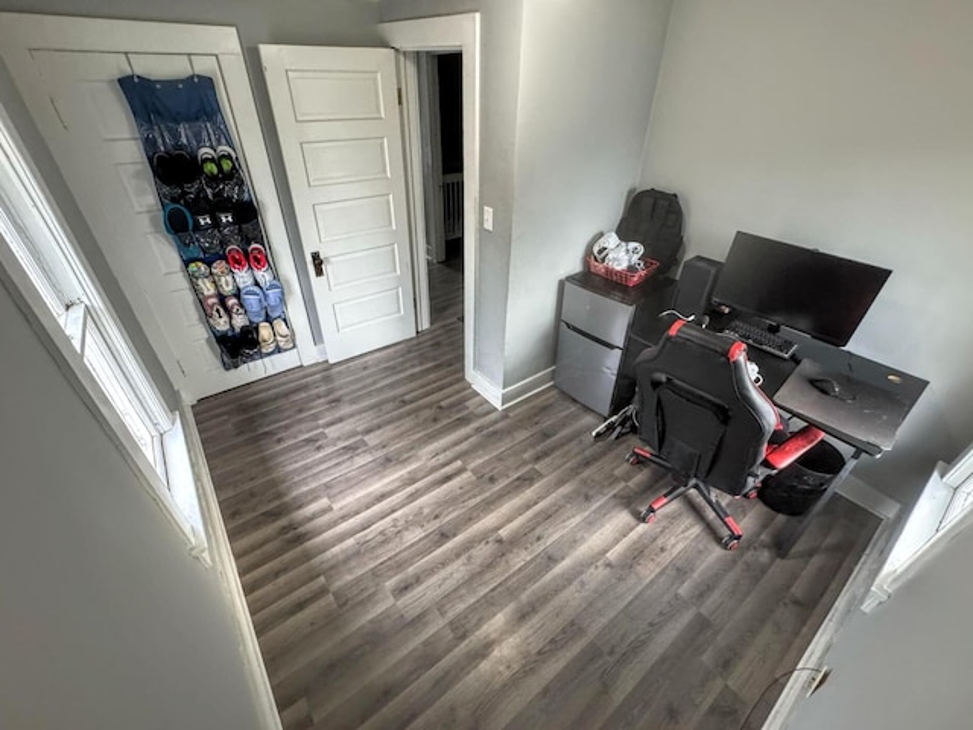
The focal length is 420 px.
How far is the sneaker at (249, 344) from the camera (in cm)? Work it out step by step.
Opposite edges: (248, 324), (250, 359)
Actual size parallel to the image plane ≈ 22.8 cm
Size in pixels = sqrt((250 - 248)^2 + (359 - 324)^2) = 35 px
Depth = focal length * actual size / size in pixels = 420 * 22.8 / 35 = 273.6 cm
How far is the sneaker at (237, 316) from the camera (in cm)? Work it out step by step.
Opposite edges: (229, 296), (242, 328)
Actual size parallel to the image plane ≈ 21.7 cm
Size in pixels = sqrt((242 - 229)^2 + (328 - 296)^2) = 35 px
Depth = focal length * actual size / size in pixels = 420 * 21.7 / 35 = 260.4 cm
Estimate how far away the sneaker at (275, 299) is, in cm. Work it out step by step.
Opposite edges: (271, 281), (277, 318)
Actual size parallel to the image plane ≈ 24.1 cm
Size in pixels = sqrt((277 - 271)^2 + (318 - 281)^2) = 37 px
Depth = focal length * actual size / size in pixels = 420 * 24.1 / 37 = 273.6 cm
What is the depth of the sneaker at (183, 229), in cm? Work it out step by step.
Opposite edges: (170, 202), (188, 263)
Actual size parallel to the image plane ≈ 33.6 cm
Size in pixels = sqrt((188 - 170)^2 + (263 - 202)^2) = 64 px
Depth = focal length * actual size / size in pixels = 420 * 33.6 / 64 = 220.5 cm
